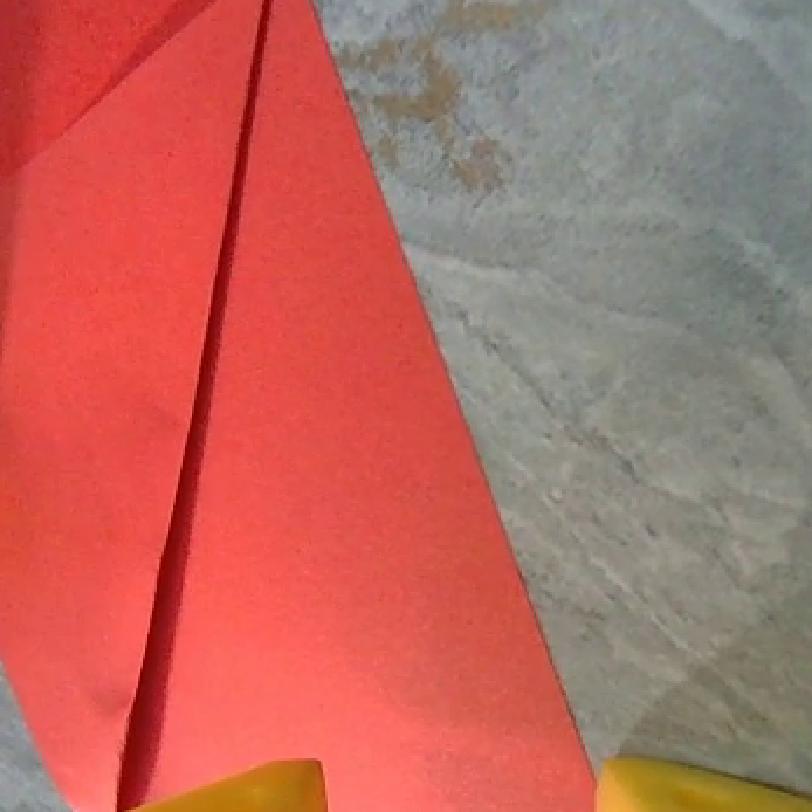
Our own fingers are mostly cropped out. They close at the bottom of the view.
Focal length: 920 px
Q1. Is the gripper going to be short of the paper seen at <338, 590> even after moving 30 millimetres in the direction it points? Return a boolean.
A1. false

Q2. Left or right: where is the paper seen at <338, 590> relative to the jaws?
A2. I'd say left.

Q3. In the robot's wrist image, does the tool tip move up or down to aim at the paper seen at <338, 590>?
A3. Up, toward the paper seen at <338, 590>.

